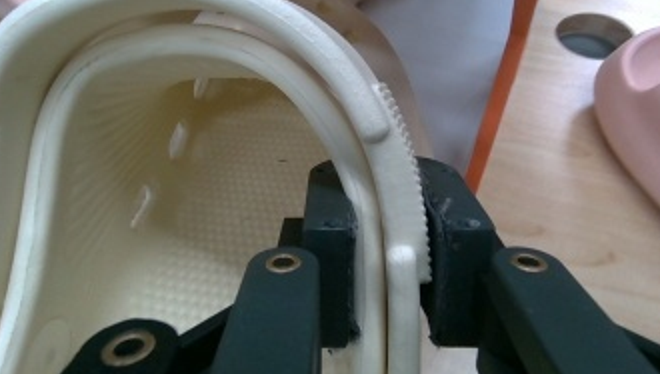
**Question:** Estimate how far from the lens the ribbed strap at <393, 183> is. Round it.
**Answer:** approximately 8 centimeters

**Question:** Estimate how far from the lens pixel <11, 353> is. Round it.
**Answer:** approximately 10 centimeters

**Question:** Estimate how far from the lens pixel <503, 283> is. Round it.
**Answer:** approximately 7 centimeters

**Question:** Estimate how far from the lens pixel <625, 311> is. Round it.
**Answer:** approximately 19 centimeters

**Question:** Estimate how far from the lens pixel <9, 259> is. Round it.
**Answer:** approximately 10 centimeters

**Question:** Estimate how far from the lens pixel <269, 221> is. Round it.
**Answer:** approximately 17 centimeters

